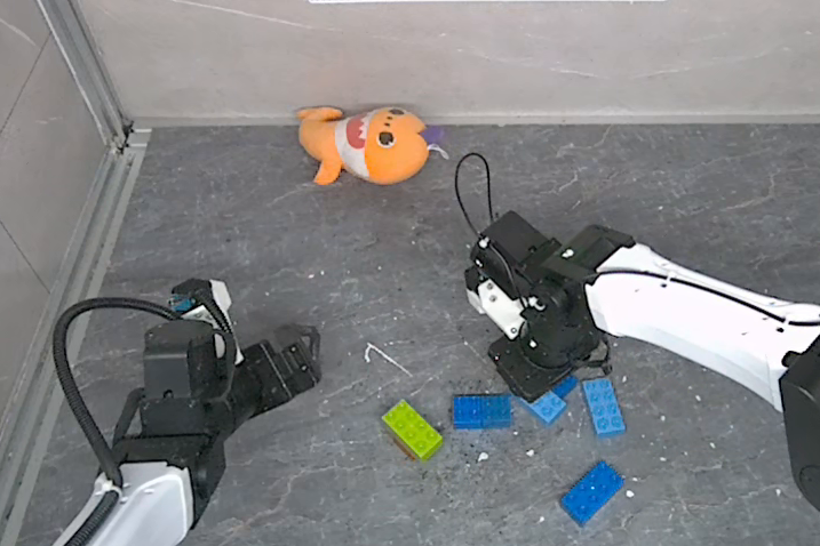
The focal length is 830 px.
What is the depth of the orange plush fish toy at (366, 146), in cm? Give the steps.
Physical span ≈ 17.9 cm
Edges: (303, 146), (428, 146)
Apparent span = 428 − 303 = 125 px
Distance = focal length × physical span / apparent span = 830 × 17.9 / 125 = 118.9 cm
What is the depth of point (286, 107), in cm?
125.1
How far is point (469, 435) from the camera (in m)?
0.926
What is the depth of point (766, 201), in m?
1.149
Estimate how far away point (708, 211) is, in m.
1.133
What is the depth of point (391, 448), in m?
0.919
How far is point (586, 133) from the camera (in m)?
1.230
